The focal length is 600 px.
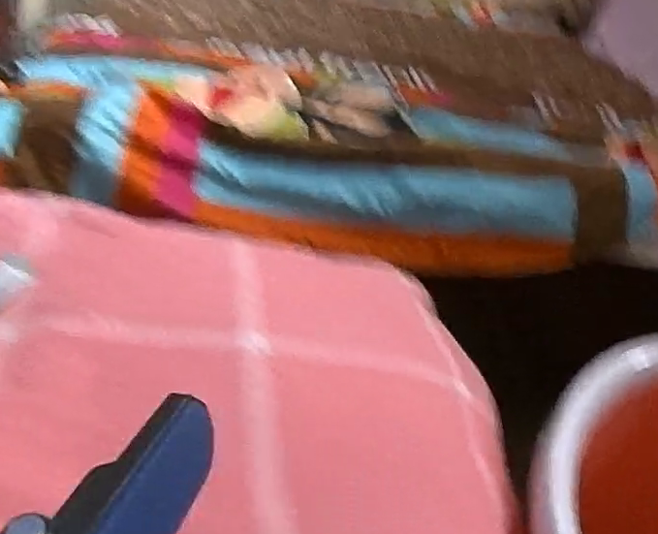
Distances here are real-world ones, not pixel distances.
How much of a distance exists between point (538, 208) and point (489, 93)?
18.59 inches

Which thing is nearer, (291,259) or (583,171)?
(291,259)

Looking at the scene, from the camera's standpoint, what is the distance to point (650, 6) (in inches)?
52.31

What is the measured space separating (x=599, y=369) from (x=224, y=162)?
1.285 feet

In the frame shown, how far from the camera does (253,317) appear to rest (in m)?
0.249

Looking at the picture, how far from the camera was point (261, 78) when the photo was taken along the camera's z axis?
0.815 metres

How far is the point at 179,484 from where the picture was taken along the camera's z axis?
102 mm

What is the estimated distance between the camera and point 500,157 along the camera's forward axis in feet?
1.992

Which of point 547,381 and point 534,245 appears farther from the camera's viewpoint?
point 547,381

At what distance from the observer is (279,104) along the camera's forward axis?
639 mm

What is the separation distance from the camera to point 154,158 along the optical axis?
0.530 m

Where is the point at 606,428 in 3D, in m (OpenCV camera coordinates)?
(0.141, 0.087, 0.281)

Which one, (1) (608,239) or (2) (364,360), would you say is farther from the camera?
(1) (608,239)

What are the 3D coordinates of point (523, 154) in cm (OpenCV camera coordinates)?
(21.1, -12.3, 62.0)

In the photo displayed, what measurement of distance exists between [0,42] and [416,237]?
1.491 meters

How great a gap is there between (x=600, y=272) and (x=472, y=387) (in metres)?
0.393

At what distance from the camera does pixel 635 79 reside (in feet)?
4.511

